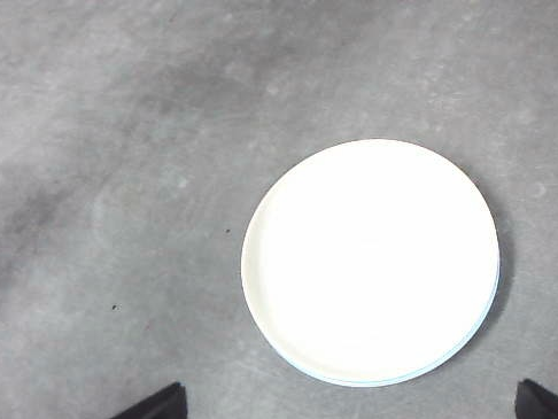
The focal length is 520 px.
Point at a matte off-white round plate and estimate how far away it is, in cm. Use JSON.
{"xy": [369, 264], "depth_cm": 43.3}
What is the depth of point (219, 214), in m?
0.487
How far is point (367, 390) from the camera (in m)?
0.393
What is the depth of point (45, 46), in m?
0.659
